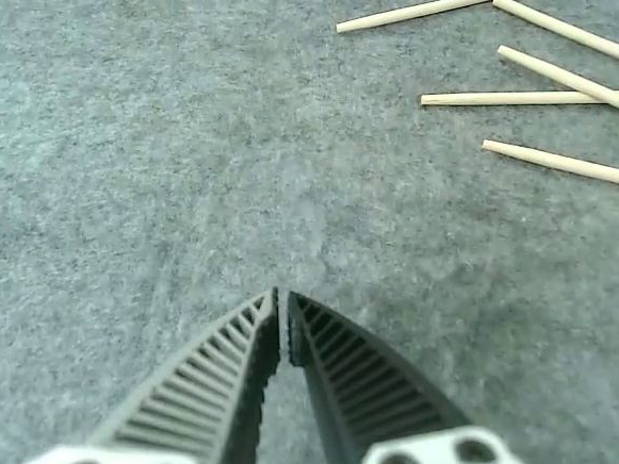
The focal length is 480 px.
Input: Guess how far point column 363, row 276 is from the lens. In inches, please.
Output: 7.4 inches
Input: Note to self: check how much farther point column 511, row 33 is from the camera than point column 445, row 162. In inches, please.
Output: 1.6 inches
Input: Is point column 395, row 335 farther from the camera than point column 98, row 137? Write 1 for yes and 0 for no.
Output: 0
Input: What distance separates point column 401, row 72 from the camera in inches?
Output: 9.5 inches
Input: What's the depth to point column 286, row 254 in inches?
Output: 7.6 inches
Input: Please compute the straight-line distance between point column 286, row 254 and point column 445, row 162. In inches, please.
Output: 3.3 inches
Input: Roughly how far is point column 395, row 335 from point column 401, row 72 in the actual scene in inches?
Output: 5.3 inches
